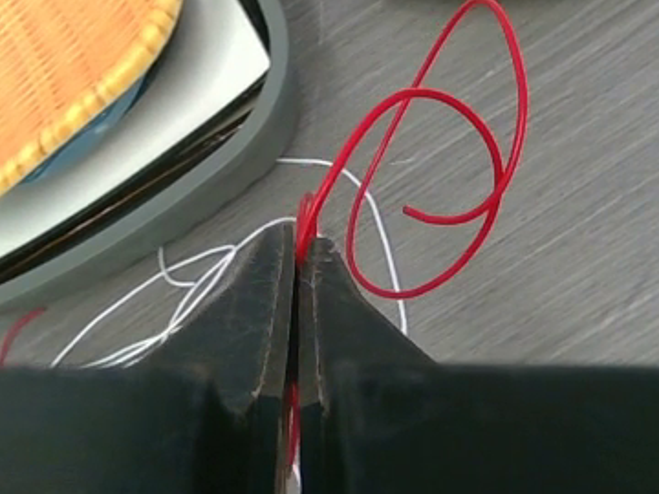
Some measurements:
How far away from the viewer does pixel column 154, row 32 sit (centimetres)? 30.3 cm.
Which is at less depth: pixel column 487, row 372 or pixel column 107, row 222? Pixel column 487, row 372.
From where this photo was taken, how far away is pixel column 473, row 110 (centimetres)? 33.5 cm.
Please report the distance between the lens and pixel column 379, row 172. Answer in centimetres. 34.4 cm.
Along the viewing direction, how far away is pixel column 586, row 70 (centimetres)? 32.4 cm.
